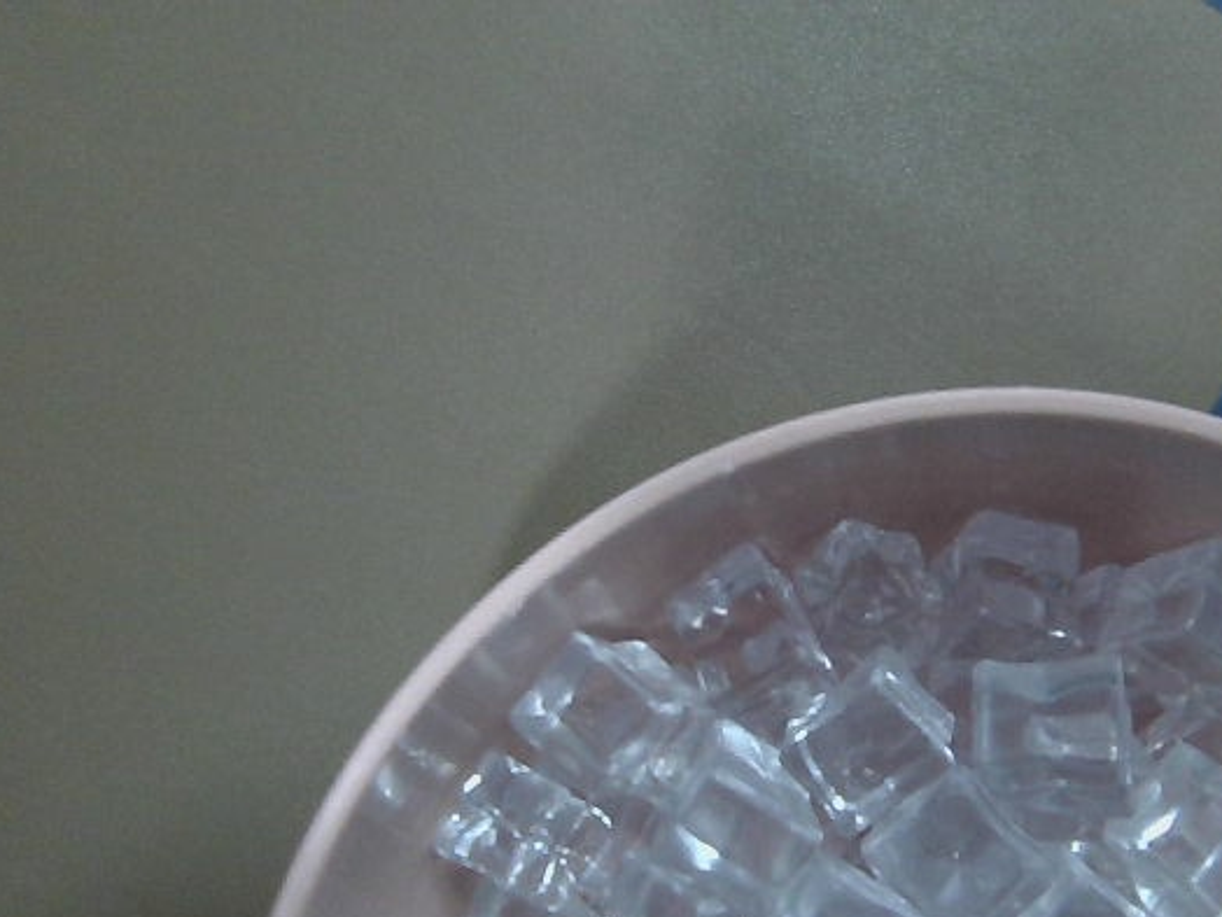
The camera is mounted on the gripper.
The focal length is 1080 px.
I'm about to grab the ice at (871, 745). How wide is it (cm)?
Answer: 2.7 cm
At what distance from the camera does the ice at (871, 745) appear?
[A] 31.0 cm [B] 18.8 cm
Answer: [B] 18.8 cm
